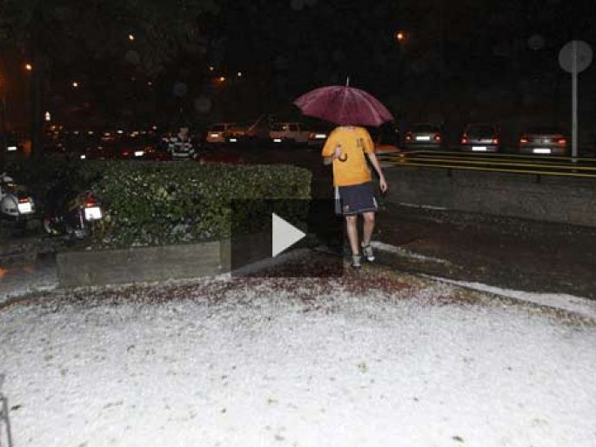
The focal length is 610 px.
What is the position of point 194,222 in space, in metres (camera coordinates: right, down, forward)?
(-1.29, -0.02, 7.59)

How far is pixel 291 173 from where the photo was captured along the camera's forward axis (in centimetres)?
832

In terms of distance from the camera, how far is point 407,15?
4077cm

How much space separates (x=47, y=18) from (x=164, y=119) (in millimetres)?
42431

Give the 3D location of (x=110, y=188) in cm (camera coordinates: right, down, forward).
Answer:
(-235, -44, 758)

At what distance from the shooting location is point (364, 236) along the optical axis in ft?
25.3

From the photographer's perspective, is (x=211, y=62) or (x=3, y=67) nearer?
(x=3, y=67)

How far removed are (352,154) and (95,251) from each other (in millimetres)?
3243

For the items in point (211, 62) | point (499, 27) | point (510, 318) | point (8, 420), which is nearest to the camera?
point (8, 420)

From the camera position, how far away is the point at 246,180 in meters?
7.90

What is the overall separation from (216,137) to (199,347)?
106ft

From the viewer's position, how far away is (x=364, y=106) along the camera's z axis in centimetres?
712

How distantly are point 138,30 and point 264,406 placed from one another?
38.7 feet

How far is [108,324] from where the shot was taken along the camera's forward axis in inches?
229

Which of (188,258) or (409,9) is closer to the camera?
(188,258)

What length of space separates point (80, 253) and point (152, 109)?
51.0 meters

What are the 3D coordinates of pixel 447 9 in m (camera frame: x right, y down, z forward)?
(9.19, -13.17, 37.48)

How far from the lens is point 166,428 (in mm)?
3962

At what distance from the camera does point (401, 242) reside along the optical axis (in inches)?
366

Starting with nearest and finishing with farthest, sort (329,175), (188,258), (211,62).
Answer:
(188,258) → (329,175) → (211,62)

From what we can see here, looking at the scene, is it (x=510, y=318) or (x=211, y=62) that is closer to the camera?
(x=510, y=318)

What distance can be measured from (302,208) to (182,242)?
1.91 metres

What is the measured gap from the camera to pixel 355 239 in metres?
7.39
